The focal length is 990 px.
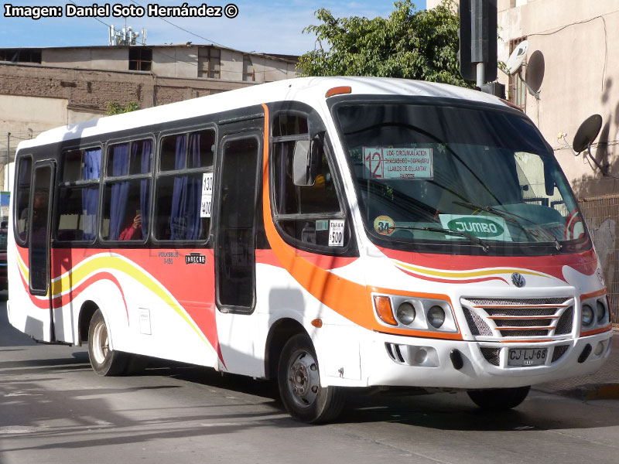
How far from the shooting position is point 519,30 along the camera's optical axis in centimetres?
2048

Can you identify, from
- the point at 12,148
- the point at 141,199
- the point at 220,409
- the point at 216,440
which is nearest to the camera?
the point at 216,440

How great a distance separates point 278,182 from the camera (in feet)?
27.7

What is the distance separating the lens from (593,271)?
802cm

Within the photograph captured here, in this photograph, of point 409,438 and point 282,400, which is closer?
point 409,438

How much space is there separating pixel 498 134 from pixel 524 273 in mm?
1461

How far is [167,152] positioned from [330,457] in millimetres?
4657

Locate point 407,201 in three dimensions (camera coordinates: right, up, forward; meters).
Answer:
(0.75, 0.24, 7.62)

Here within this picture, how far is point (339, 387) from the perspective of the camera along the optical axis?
25.3 feet

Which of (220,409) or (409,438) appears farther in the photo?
(220,409)

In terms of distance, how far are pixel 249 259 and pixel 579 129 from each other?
10364 millimetres

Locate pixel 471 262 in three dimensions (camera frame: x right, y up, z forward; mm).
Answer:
(1211, -228, 7402)

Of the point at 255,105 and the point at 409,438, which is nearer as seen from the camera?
the point at 409,438

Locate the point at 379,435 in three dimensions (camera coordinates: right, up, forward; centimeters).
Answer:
(54, -155, 757)

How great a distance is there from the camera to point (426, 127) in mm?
8086

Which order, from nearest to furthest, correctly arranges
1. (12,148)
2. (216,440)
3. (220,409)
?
(216,440), (220,409), (12,148)

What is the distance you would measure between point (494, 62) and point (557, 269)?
4.80 meters

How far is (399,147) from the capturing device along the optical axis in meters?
7.89

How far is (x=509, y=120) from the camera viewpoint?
8.59 meters

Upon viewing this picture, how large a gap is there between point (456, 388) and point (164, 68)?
59214 mm

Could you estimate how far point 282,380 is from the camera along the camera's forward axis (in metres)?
8.29

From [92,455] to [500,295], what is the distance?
3.12 metres

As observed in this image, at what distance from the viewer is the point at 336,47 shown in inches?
792
